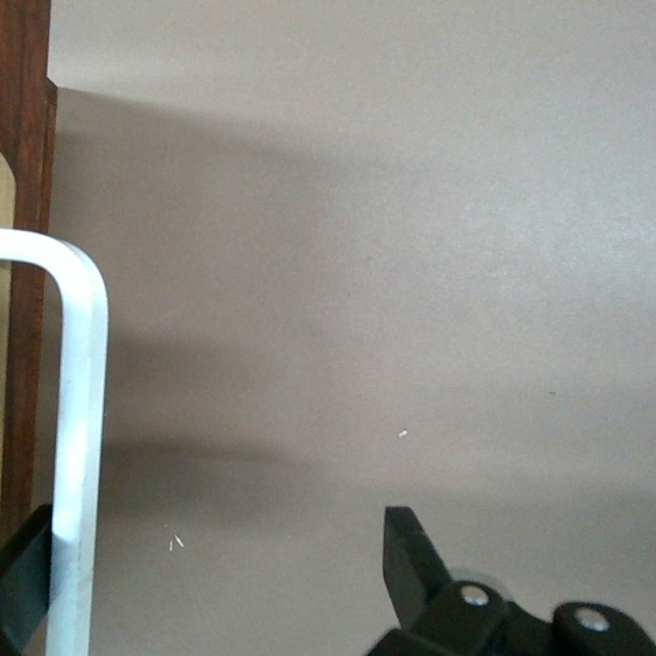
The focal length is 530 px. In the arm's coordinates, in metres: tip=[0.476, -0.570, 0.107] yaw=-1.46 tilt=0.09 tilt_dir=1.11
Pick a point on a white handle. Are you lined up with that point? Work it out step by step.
White handle: pixel (81, 410)
Spot straight below the gripper: (258, 442)
Error right in the image ≈ -0.030 m
Error up in the image ≈ 0.046 m
Image right, in the arm's axes = (cos(yaw), sin(yaw)) = (cos(-1.46), sin(-1.46)) = (0.111, -0.994)
Image up, in the arm's axes = (-sin(yaw), cos(yaw)) = (0.994, 0.111)
Move = error right * image right + error up * image up = -0.030 * (0.111, -0.994) + 0.046 * (0.994, 0.111) = (0.042, 0.035) m
Goal = tip + move = (0.476, -0.570) + (0.042, 0.035) = (0.518, -0.535) m
Length of the move = sqrt(0.042^2 + 0.035^2) = 0.055 m
Lined up (within 0.02 m)? 0.055 >= 0.02, so no
